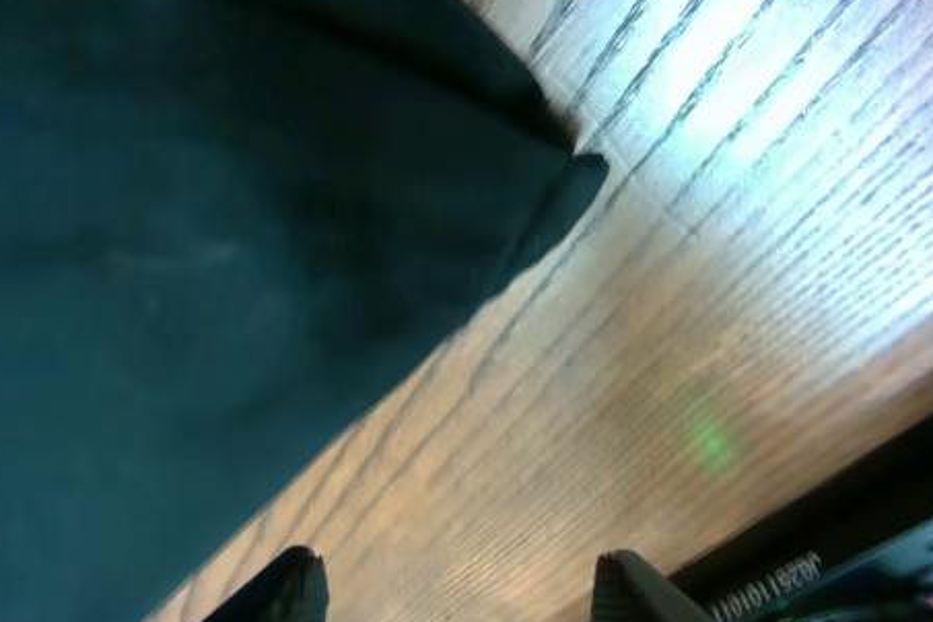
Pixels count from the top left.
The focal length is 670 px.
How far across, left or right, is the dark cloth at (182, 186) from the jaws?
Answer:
4.9 centimetres to the left.
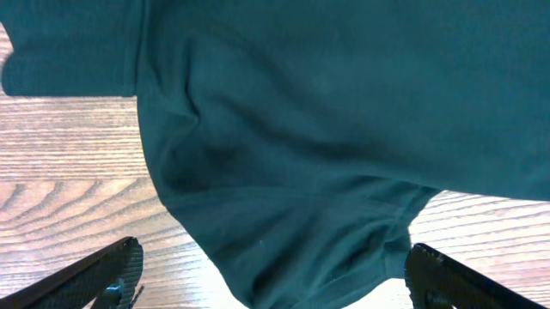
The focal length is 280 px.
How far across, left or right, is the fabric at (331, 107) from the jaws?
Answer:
4.0 centimetres to the right.
